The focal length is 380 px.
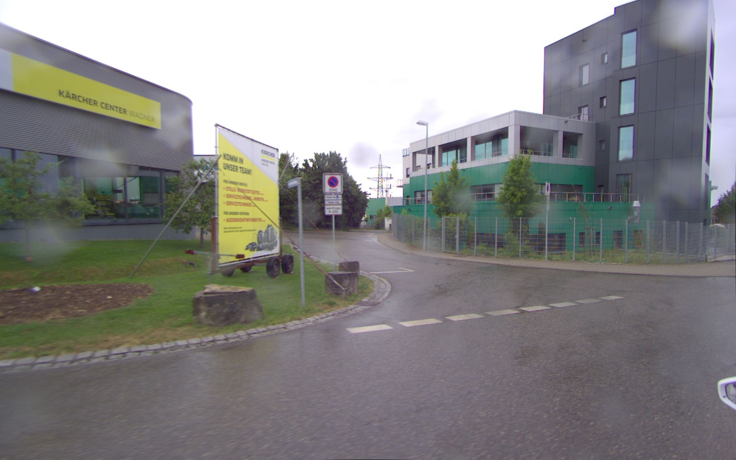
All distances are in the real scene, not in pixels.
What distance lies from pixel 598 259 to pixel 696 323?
12866 millimetres

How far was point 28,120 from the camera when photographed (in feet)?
51.7

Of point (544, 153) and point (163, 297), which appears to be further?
point (544, 153)

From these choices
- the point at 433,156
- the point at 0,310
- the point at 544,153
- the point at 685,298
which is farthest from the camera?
the point at 433,156

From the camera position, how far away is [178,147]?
23583mm

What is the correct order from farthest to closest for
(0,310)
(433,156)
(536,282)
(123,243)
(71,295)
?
(433,156)
(123,243)
(536,282)
(71,295)
(0,310)

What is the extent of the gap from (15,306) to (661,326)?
35.9 feet

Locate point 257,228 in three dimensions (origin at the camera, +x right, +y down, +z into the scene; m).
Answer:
(-3.67, -0.13, 12.21)

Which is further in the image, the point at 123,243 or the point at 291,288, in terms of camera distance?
the point at 123,243

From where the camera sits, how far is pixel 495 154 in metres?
34.6

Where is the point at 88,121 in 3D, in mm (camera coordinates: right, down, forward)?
(-13624, -5174, 18226)

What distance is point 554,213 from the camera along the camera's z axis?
27699 millimetres

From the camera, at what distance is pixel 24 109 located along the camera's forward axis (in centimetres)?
1554

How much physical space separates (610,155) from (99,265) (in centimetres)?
3925

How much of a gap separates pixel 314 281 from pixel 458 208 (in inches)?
704

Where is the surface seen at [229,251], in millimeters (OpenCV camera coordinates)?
(-3987, 503, 10622)

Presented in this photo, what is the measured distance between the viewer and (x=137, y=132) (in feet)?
68.4

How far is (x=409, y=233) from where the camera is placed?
27602 mm

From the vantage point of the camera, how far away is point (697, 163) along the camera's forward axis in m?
30.8

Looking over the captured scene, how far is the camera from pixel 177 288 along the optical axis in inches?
330

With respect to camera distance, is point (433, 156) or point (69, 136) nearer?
point (69, 136)

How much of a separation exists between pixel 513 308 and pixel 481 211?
22066mm

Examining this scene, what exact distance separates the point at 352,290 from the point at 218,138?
5.39 metres
